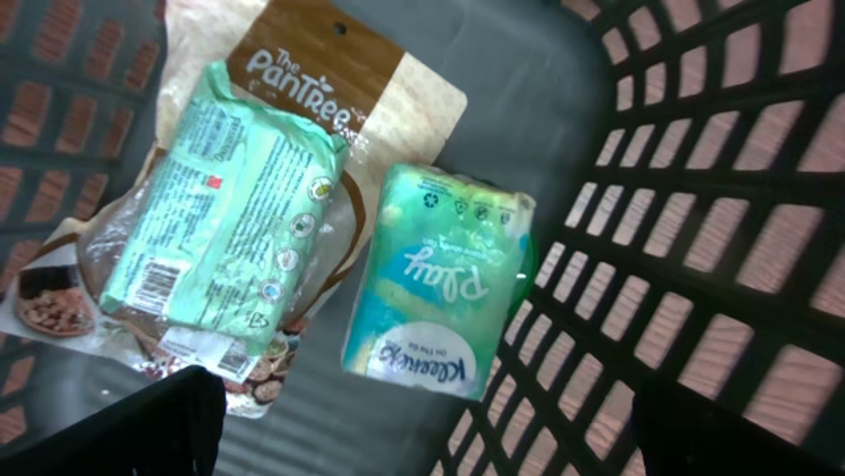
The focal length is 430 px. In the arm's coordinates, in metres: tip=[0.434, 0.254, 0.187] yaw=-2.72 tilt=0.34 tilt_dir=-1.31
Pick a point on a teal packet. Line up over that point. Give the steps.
Teal packet: at (453, 225)
Going straight down, the gripper lands at: (412, 323)
Gap right in the picture ≈ 0.013 m
Gap up in the picture ≈ 0.034 m
Picture right, in the arm's axes = (cos(yaw), sin(yaw)) = (cos(-2.72), sin(-2.72)) = (-0.912, -0.409)
Picture up, in the arm's axes = (-sin(yaw), cos(yaw)) = (0.409, -0.912)
Move = gap right · picture right + gap up · picture up = 0.013 · (-0.912, -0.409) + 0.034 · (0.409, -0.912) = (0.002, -0.036) m
Goal = tip + move = (0.434, 0.254) + (0.002, -0.036) = (0.436, 0.218) m
Distance to move = √(0.002² + (-0.036)²) = 0.036 m
Already lined up (within 0.02 m)? 0.036 ≥ 0.02, so no
